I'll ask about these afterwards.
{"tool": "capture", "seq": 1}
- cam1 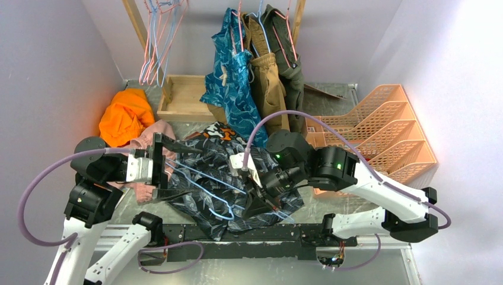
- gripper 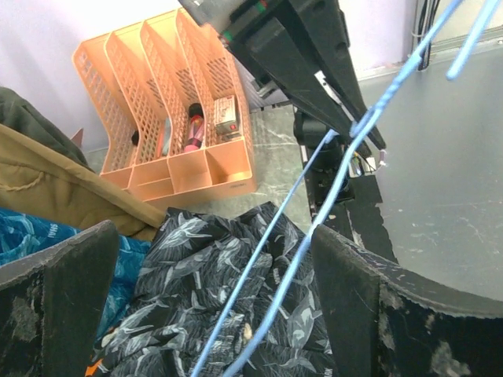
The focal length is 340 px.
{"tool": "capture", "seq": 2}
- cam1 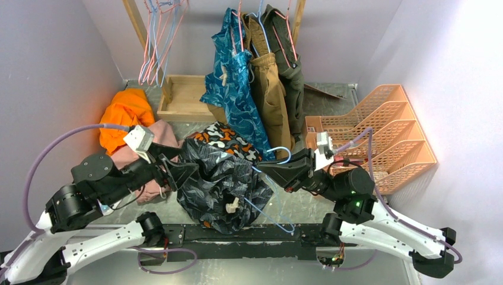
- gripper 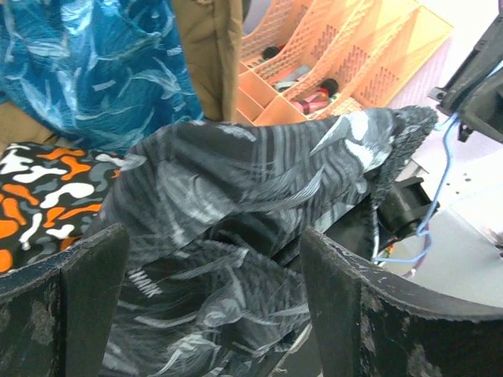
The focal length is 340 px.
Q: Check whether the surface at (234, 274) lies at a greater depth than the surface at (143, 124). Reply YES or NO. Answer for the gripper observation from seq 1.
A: NO.
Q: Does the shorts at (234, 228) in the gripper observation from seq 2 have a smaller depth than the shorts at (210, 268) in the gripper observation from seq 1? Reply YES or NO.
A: YES.
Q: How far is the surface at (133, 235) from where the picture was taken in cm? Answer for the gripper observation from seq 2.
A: 15.1
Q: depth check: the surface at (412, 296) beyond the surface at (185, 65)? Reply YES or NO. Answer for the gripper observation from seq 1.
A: NO.
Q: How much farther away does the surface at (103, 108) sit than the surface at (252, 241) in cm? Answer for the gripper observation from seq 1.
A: 18.0
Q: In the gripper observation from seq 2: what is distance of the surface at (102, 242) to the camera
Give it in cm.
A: 11.3
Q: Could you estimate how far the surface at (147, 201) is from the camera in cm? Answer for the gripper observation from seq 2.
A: 14.4
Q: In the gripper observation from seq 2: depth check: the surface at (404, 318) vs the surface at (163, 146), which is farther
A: surface at (163, 146)
